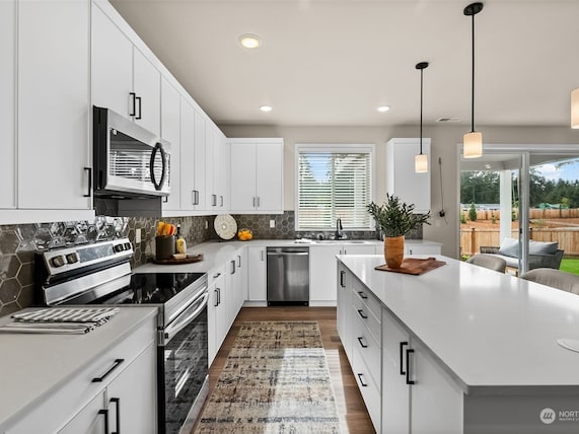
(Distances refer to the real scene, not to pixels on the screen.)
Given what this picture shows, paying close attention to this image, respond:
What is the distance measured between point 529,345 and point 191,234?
3545 mm

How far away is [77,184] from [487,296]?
1994 mm

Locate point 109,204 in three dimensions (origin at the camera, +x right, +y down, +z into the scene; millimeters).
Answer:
(-1250, -88, 2186)

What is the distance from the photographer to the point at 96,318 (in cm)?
128

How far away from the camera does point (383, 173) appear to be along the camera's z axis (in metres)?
4.84

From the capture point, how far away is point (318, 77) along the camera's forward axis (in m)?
3.05

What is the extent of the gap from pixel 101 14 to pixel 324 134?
3.69 metres

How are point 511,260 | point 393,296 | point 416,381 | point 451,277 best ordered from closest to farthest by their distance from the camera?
1. point 416,381
2. point 393,296
3. point 451,277
4. point 511,260

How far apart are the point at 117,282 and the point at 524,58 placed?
3.64 m

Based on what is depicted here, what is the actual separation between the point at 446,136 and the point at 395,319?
4.34 meters

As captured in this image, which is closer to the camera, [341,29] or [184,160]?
[341,29]

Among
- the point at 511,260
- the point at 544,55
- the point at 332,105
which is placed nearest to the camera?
the point at 544,55

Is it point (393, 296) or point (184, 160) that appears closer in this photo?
point (393, 296)

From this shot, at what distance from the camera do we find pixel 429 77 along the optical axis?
307 centimetres

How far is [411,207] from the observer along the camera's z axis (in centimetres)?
239

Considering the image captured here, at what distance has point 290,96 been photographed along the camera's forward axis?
3.58m

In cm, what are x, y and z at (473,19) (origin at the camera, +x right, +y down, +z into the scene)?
(123, -133, 211)

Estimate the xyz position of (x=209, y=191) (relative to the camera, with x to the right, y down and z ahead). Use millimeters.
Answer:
(-898, -290, 3532)

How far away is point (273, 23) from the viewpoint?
2200 mm

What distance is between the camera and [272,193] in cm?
456

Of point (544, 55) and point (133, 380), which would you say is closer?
point (133, 380)

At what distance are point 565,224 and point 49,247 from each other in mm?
6512

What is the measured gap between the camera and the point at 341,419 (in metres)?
2.00
